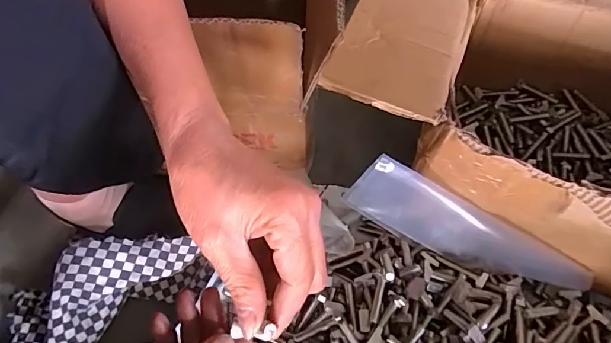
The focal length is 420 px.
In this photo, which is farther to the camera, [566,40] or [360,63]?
[566,40]

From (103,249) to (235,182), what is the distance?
28.4cm

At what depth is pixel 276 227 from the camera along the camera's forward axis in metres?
0.211

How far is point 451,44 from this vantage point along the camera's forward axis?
0.443 metres

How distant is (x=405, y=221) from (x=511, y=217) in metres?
0.098

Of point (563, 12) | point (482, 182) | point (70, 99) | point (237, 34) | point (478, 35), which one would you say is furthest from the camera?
point (478, 35)

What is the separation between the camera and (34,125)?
27.4 centimetres

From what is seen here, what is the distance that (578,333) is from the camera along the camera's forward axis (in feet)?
1.417

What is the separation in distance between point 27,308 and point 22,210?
0.479ft

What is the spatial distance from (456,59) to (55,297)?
1.539 feet

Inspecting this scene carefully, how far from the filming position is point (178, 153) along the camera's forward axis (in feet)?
0.746

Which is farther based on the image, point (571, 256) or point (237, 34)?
point (571, 256)

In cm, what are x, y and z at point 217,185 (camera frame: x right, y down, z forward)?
(-4.6, 0.7, 21.7)

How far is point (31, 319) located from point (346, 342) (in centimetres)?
34.7

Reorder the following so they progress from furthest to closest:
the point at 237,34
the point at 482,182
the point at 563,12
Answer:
the point at 563,12
the point at 482,182
the point at 237,34

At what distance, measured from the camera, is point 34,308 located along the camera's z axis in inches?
18.59

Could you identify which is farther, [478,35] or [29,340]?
[478,35]

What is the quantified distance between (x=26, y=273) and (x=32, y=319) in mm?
78

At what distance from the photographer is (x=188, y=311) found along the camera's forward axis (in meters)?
0.277

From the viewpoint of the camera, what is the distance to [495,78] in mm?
580

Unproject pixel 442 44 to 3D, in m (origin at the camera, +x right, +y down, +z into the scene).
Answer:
(0.142, -0.132, 0.440)

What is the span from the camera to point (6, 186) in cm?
56.5

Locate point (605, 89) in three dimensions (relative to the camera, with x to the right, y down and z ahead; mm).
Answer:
(363, -100, 527)
